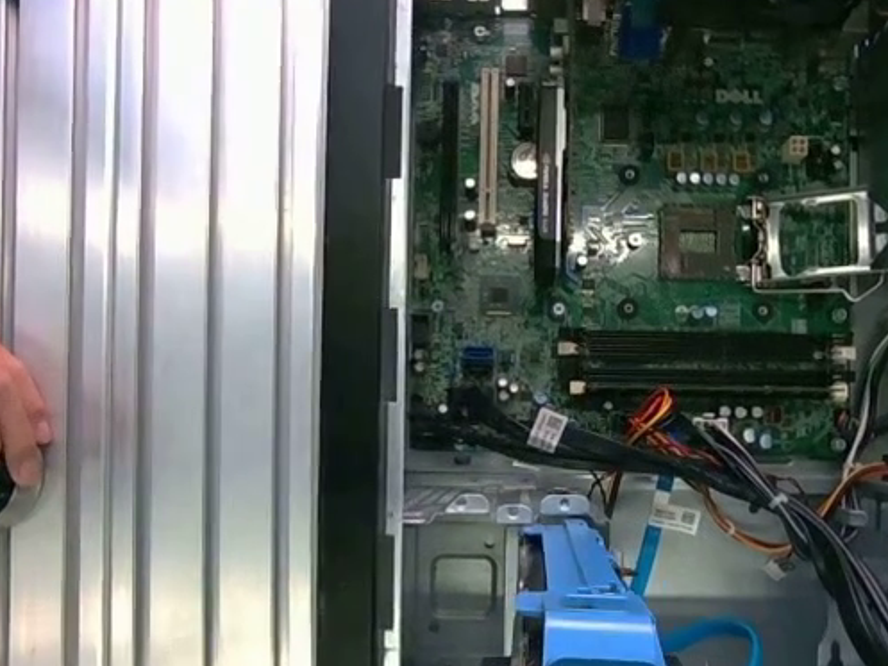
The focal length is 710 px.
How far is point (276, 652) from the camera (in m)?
0.408
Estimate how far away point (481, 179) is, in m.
0.379
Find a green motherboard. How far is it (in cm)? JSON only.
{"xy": [686, 124], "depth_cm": 39.6}
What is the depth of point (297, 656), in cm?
40.7
